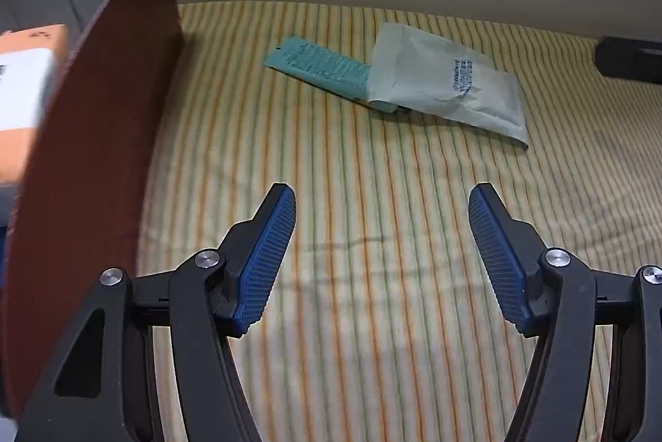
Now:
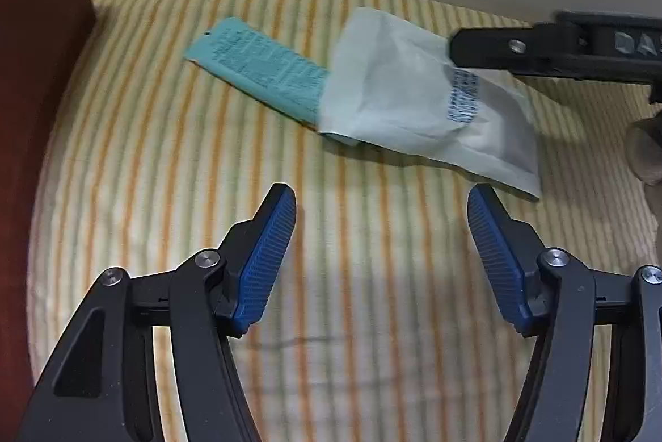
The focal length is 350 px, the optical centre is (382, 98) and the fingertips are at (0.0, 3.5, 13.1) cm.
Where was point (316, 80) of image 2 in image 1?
[363, 71]
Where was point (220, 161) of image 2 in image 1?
[300, 130]
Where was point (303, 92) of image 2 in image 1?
[355, 79]
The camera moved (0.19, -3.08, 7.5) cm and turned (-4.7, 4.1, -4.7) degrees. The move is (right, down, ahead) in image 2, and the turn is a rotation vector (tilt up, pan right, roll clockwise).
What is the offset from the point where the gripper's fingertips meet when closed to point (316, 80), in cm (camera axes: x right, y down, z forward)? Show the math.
In image 1: (363, 71)
Lens distortion: small
With the camera's turn undone = (363, 71) rotated by (4.7, -4.1, 4.7) degrees = (341, 39)
Disparity in y = 39 - 80 = -41 px
Pixels from centre = 39 - 98 = -59 px
Depth = (focal length · move down - pixels from centre · move ahead) / disparity = (350 · (-3.08) - (-59) · 7.5) / (-41) = (-1078 - (-442.5)) / (-41) = -635.5 / (-41) = 15.5 cm
Right of the camera = (x - centre x) · depth / focal length = (316 - 382) · 15.5 / 350 = -2.9 cm
Down from the camera = (y - centre y) · depth / focal length = (80 - 98) · 15.5 / 350 = -0.8 cm
From the fingertips = (right, down, depth) - fingertips = (-2.9, -0.8, 15.5) - (0.0, 3.5, 13.1) = (-2.9, -4.3, 2.4) cm
Is that point where the fingertips would close? no
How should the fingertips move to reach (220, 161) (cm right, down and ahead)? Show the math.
In image 1: (300, 130)
Lens distortion: too large to triangulate
Depth ≈ 13.5 cm
Right of the camera ≈ -6.8 cm
Down from the camera ≈ 2.7 cm
From the fingertips = (right, down, depth) - fingertips = (-6.8, 2.7, 13.5) - (0.0, 3.5, 13.1) = (-6.8, -0.8, 0.4) cm
Is that point where the fingertips would close? no
